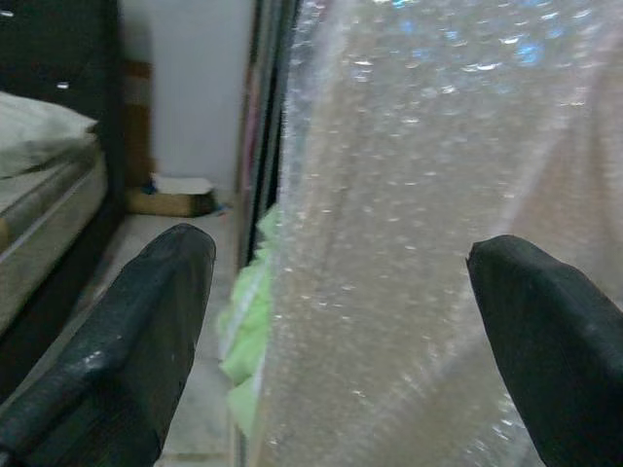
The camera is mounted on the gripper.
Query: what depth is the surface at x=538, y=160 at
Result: ~155 millimetres
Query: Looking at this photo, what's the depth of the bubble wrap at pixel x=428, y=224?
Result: ~173 millimetres
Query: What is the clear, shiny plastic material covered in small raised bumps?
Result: It is bubble wrap.
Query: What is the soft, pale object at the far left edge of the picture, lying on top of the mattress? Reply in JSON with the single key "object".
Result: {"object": "pillow"}
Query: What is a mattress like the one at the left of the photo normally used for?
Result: It is normally used for sleeping or resting on.
